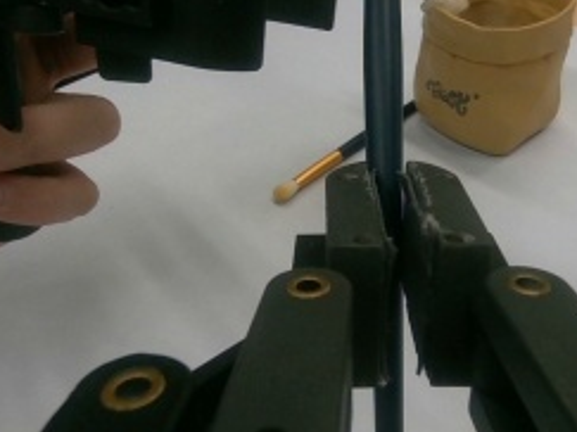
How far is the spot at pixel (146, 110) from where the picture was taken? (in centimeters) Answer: 39.9 cm
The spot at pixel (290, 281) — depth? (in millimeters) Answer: 73 mm
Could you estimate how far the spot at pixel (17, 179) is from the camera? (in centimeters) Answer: 17.6 cm
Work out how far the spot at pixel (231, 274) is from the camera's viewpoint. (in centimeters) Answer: 26.1 cm
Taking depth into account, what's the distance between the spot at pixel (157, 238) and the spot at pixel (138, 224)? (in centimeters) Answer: 2.0 cm
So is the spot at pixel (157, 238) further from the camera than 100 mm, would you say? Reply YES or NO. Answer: YES
